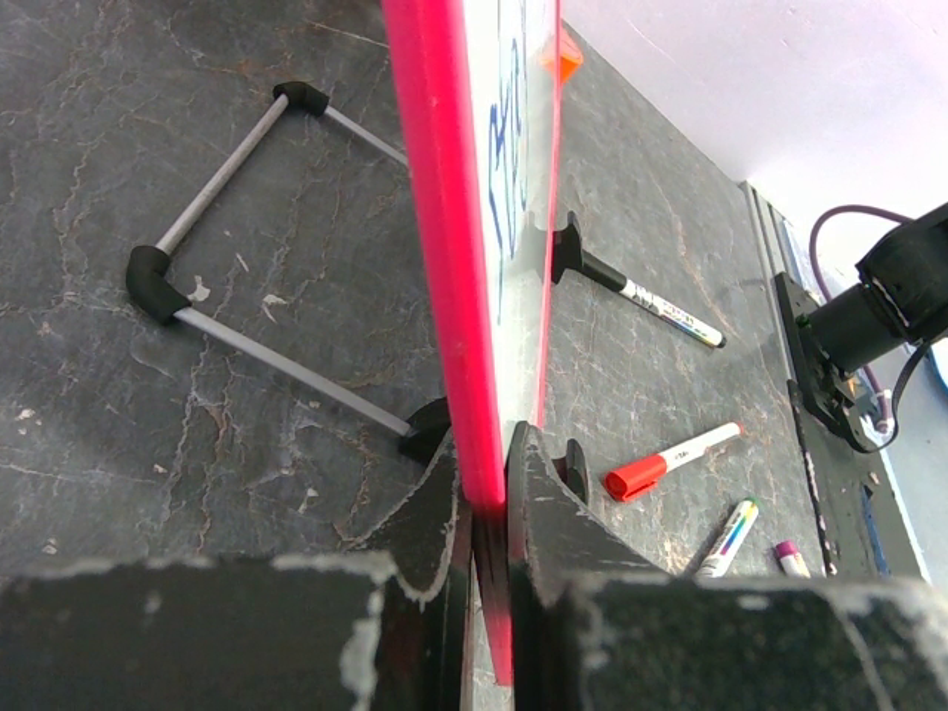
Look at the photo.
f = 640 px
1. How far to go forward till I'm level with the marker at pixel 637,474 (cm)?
Approx. 6.1 cm.
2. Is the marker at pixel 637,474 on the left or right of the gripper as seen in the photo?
Confirmed: right.
